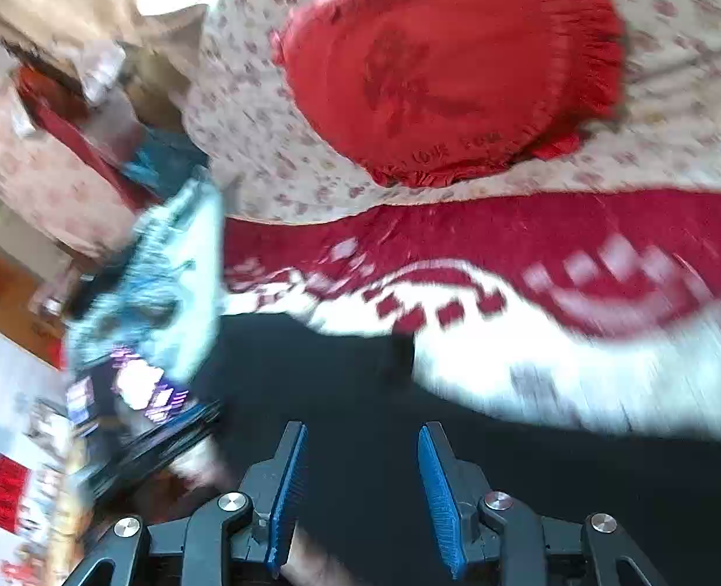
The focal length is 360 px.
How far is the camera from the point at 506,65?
0.280m

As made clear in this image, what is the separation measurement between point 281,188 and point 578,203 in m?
0.582

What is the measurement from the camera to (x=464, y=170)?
400 mm

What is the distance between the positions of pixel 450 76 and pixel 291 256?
0.316m

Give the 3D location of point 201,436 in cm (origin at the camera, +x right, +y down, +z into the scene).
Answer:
(-13.3, 11.6, 26.1)

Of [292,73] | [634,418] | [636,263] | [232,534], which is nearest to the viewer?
[232,534]

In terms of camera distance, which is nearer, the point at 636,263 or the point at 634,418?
the point at 634,418

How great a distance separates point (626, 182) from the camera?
240 mm

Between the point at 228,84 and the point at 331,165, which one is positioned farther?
the point at 228,84

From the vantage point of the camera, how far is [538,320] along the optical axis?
198 millimetres

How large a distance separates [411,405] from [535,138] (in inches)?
12.61

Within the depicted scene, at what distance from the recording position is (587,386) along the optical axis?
156 millimetres

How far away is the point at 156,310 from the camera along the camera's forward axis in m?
0.515

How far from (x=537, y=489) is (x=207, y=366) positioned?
14.49 inches

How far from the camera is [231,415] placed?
30.8 centimetres

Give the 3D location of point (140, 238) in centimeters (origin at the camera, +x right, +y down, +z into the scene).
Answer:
(-41.0, -11.5, 58.1)

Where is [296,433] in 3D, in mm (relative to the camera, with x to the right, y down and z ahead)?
(-21, 46, 111)

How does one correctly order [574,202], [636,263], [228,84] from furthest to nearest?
[228,84] > [574,202] > [636,263]

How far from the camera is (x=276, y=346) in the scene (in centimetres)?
32.1

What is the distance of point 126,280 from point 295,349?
1.334 feet

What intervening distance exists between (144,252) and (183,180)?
1.978 feet

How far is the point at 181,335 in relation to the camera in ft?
1.745

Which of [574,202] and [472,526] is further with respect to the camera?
[574,202]
